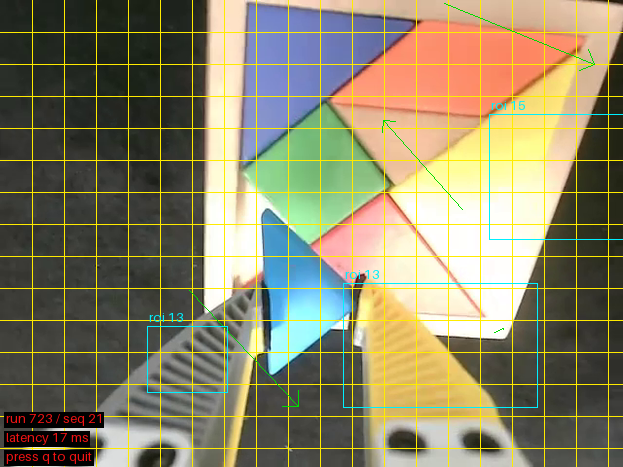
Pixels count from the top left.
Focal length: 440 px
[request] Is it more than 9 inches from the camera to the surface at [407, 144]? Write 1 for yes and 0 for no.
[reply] 0
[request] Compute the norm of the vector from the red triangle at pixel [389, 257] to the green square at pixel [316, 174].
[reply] 1.6 inches.
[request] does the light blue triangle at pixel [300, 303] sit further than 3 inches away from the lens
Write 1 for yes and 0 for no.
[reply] 1
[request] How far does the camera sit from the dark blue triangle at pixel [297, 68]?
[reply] 5.2 inches.
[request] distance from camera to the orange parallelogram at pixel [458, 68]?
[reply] 5.3 inches.
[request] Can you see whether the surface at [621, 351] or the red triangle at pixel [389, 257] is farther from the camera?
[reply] The surface at [621, 351].
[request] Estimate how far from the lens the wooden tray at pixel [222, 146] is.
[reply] 5.7 inches.
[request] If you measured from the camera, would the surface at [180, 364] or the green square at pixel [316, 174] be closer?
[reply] The surface at [180, 364].
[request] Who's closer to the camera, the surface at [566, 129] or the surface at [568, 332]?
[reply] The surface at [566, 129].
